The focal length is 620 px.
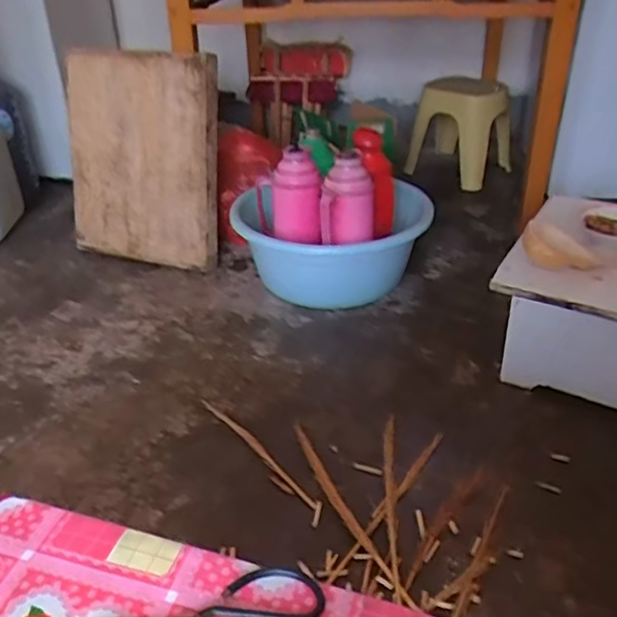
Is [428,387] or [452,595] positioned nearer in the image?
[452,595]

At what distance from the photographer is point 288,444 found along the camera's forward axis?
1.116 meters

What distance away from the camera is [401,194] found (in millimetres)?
1597

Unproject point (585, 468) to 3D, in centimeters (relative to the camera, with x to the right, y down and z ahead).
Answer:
(47.5, 27.3, 105.6)

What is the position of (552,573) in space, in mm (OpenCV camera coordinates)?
(359, 389, 906)

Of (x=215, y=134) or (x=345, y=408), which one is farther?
(x=215, y=134)

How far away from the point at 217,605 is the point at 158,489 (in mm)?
545

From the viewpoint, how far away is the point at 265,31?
2289 millimetres

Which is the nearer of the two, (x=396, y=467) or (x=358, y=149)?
(x=396, y=467)

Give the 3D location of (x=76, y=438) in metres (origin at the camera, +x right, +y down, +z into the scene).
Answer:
(-0.434, 0.243, 1.156)

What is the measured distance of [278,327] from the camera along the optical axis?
1458 mm

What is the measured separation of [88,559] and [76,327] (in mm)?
989

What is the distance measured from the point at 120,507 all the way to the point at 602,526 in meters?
0.767

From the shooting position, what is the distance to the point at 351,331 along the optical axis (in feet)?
4.939

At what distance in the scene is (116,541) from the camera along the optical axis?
580 mm

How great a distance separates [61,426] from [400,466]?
64.2 cm

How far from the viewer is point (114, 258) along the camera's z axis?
174.9 cm

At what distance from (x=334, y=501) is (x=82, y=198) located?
3.979 feet

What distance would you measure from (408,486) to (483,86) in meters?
1.694

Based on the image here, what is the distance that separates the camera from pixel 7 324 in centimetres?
150.4

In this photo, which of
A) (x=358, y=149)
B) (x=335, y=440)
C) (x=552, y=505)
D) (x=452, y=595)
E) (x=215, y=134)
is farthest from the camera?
(x=215, y=134)

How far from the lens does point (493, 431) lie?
1130mm

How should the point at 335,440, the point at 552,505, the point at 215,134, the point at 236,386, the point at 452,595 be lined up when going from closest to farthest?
the point at 452,595, the point at 552,505, the point at 335,440, the point at 236,386, the point at 215,134
